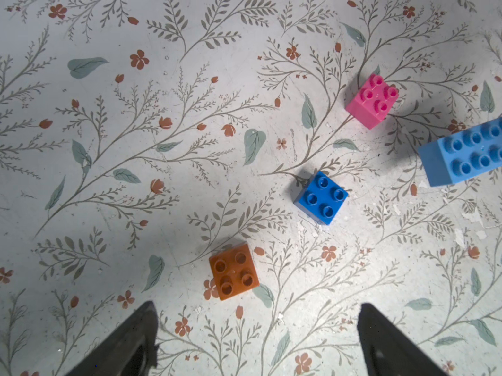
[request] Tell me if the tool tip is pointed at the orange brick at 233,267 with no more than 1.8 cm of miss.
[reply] nope
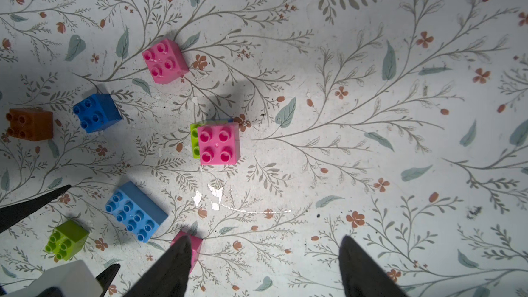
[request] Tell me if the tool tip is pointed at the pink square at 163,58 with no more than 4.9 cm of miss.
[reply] nope
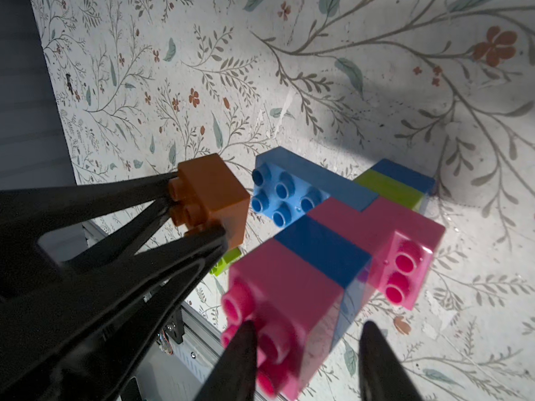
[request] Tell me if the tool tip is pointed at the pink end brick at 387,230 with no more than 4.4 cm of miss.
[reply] yep
